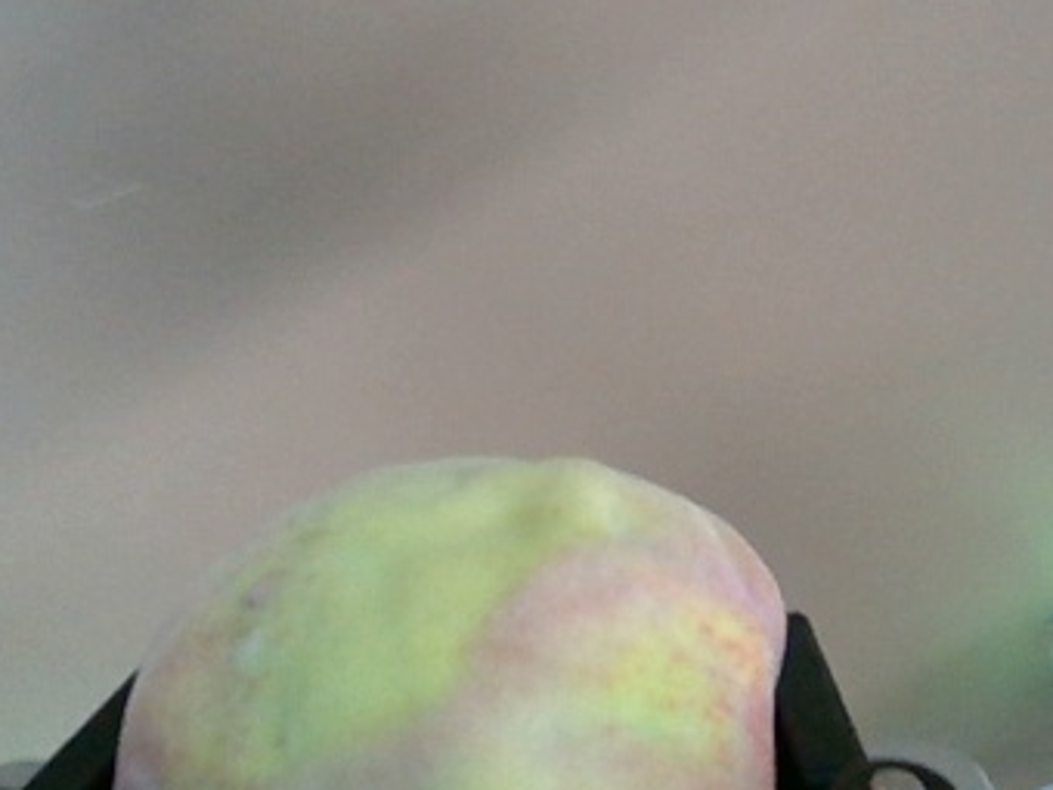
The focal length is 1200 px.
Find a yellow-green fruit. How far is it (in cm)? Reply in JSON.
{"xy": [456, 726], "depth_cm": 10.4}
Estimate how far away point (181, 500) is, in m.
0.517
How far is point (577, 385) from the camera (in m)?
0.499
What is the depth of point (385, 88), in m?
0.403
